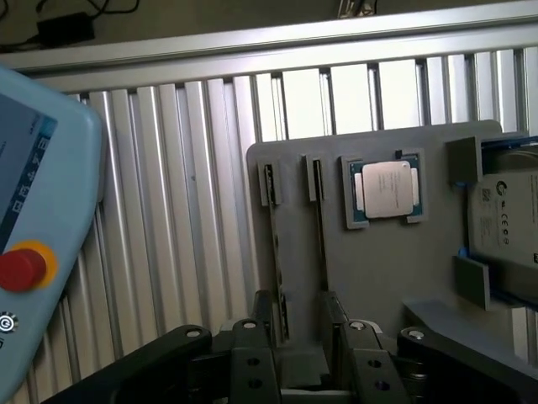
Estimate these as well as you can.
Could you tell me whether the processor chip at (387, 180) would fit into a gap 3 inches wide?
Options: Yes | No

Yes

